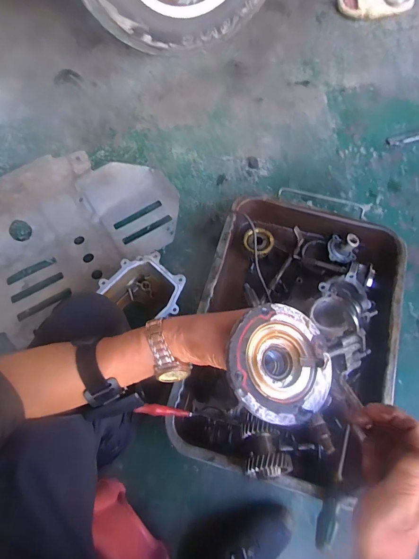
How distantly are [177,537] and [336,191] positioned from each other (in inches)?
38.06

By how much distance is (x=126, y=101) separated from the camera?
1.22 meters

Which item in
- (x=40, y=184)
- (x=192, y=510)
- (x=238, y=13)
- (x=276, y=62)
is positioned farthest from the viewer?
(x=276, y=62)

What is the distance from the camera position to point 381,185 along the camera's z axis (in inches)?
39.58

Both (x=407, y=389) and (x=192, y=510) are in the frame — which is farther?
(x=407, y=389)

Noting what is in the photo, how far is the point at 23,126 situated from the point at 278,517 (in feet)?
4.20

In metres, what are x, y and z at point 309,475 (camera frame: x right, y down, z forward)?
(0.211, 0.412, 0.711)

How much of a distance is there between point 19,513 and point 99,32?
4.356ft

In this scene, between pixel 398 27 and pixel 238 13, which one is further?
pixel 398 27

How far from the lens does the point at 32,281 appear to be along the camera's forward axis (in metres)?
0.88

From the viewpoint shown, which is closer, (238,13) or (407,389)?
(407,389)

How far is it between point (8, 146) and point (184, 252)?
684 mm

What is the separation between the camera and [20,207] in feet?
3.02

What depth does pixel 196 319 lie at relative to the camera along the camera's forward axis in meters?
0.35

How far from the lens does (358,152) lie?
105.2 cm

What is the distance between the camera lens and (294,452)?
739 mm

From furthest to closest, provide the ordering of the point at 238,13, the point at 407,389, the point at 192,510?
the point at 238,13 > the point at 407,389 > the point at 192,510

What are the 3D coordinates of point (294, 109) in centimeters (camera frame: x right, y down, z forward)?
(29.1, -58.2, 115.9)

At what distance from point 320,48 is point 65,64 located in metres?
0.91

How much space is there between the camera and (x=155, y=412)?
657mm

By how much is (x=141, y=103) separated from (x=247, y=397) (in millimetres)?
1210

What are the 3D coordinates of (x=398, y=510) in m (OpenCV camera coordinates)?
(0.140, 0.171, 0.250)

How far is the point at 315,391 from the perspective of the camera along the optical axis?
0.33 metres
